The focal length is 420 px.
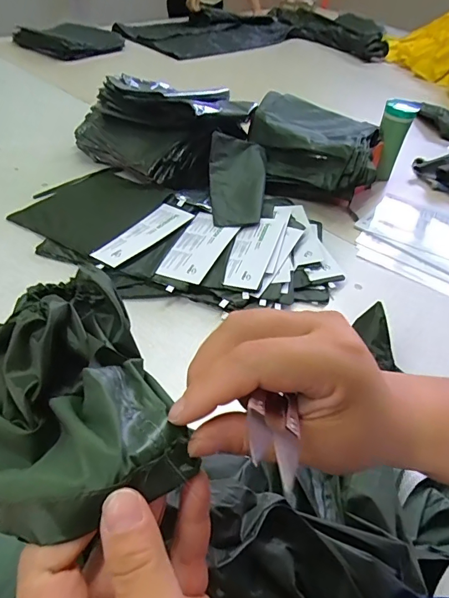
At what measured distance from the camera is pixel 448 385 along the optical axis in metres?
0.267

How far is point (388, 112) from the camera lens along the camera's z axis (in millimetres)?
1059

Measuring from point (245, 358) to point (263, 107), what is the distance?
105.3 cm

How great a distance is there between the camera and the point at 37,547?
145 mm

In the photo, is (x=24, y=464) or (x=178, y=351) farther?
(x=178, y=351)

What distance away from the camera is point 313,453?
0.182 meters

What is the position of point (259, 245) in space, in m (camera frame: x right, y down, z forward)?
(0.066, -0.102, 0.800)

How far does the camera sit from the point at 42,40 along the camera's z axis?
5.030 ft

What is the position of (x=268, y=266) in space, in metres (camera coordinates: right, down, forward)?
(0.078, -0.058, 0.752)

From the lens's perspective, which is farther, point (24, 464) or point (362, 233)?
point (362, 233)

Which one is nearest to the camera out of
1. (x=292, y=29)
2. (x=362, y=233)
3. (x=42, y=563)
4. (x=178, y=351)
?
(x=42, y=563)

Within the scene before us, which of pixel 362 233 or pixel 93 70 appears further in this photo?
pixel 93 70

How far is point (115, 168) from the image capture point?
38.94 inches

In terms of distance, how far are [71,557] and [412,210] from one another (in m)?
1.133

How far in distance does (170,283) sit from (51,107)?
32.16 inches

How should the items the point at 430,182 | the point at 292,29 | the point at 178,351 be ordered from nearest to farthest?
1. the point at 178,351
2. the point at 430,182
3. the point at 292,29

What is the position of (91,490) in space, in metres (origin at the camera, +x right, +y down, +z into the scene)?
(-0.047, 0.069, 0.150)

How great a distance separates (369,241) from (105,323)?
0.789m

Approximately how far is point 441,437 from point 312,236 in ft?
2.177

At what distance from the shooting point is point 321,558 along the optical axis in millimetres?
312

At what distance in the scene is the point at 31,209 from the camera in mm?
855

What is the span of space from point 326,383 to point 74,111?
1.254 meters

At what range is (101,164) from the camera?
3.293ft
